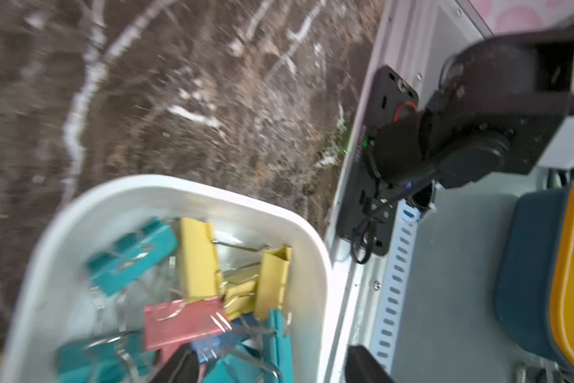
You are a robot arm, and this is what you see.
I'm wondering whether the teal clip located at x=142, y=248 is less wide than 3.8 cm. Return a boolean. true
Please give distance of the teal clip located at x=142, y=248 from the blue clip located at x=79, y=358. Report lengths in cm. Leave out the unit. 6.7
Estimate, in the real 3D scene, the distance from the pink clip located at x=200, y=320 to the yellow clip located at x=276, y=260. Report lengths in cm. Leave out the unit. 6.4
